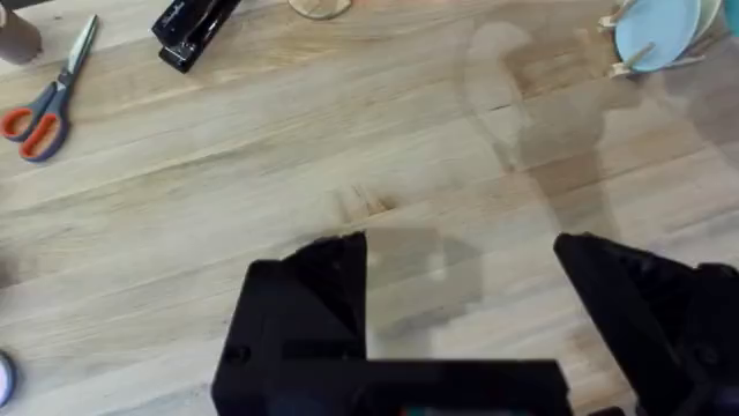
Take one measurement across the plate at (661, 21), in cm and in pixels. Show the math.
Physical size ≈ 10.1 cm
Edge pixels: (616, 35), (693, 35)
Size in the image = 693 − 616 = 77 px
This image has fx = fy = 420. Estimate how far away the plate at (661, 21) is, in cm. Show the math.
Depth = focal length × physical size ÷ size in the image = 420 × 10.1 ÷ 77 = 55.1 cm
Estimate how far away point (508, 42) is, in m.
0.58
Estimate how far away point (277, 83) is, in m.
0.57
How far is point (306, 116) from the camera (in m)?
0.56
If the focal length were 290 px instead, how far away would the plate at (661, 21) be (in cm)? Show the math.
Depth = focal length × physical size ÷ size in the image = 290 × 10.1 ÷ 77 = 38.0 cm
